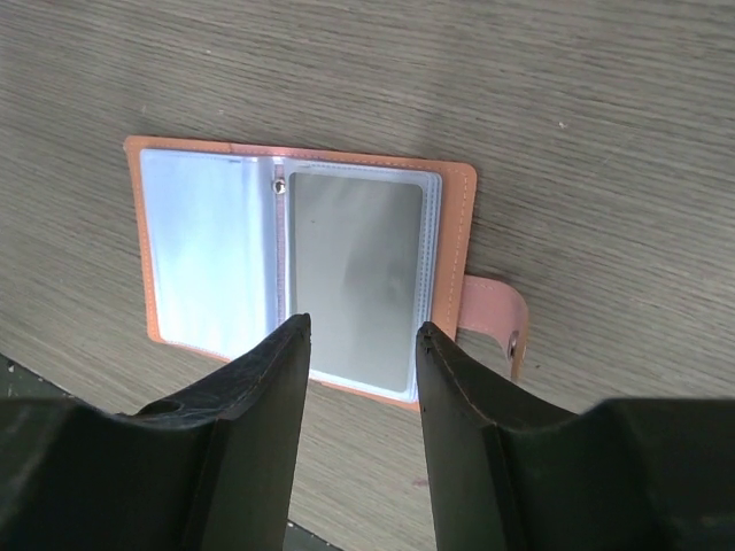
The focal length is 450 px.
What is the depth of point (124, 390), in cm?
27.0
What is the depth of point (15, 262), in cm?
27.1
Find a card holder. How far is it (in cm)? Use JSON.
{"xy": [258, 234], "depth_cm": 19.1}
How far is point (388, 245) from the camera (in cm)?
17.3
